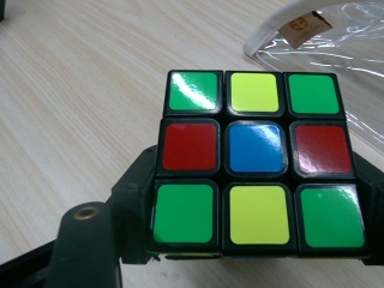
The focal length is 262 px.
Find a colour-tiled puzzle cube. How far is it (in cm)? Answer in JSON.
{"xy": [255, 159], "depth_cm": 6.3}
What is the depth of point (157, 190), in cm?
6.1
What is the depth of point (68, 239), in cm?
5.4
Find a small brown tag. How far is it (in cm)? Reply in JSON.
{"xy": [302, 28], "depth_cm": 16.2}
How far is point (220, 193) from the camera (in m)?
0.06
